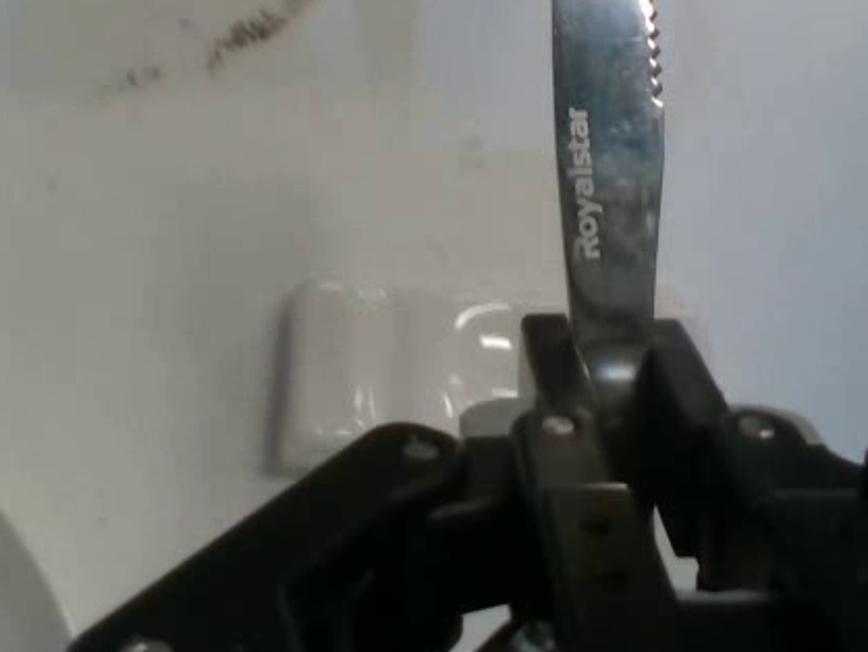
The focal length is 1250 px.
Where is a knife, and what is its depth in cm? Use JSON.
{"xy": [605, 30], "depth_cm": 17.8}
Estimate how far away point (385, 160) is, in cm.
33.0
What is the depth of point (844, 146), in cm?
35.0
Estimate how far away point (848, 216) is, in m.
0.343
